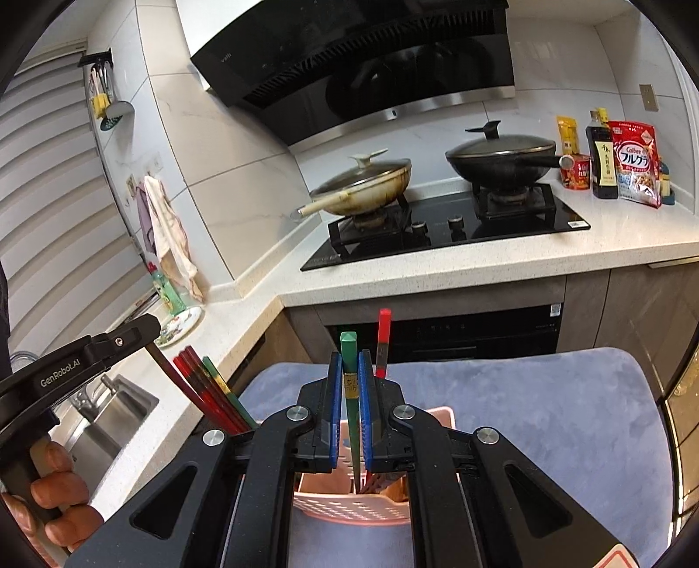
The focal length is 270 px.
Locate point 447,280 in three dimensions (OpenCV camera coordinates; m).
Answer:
(0.188, -0.026, 0.508)

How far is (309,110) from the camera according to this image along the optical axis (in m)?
0.796

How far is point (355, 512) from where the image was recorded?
18.5cm

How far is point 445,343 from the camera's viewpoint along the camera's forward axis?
623 mm

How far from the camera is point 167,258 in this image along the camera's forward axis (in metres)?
0.685

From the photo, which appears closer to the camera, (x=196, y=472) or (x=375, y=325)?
(x=196, y=472)

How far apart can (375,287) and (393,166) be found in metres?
0.360

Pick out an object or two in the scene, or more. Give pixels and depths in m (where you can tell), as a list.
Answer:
- long green chopstick [351,393]
- soft grey-blue cloth [524,415]: 0.265 m

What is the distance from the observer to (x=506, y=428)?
26.3 centimetres

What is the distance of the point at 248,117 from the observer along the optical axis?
794 millimetres

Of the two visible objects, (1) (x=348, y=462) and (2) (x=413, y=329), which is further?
(2) (x=413, y=329)

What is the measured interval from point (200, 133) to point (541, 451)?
102.1 centimetres

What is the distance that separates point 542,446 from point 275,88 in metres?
1.078

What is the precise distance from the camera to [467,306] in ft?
1.774

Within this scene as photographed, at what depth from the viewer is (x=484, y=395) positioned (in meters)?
0.317

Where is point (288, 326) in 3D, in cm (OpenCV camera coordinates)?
(-17.2, 9.0, 73.2)

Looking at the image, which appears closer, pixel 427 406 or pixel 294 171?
pixel 427 406

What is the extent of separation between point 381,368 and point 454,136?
964 mm
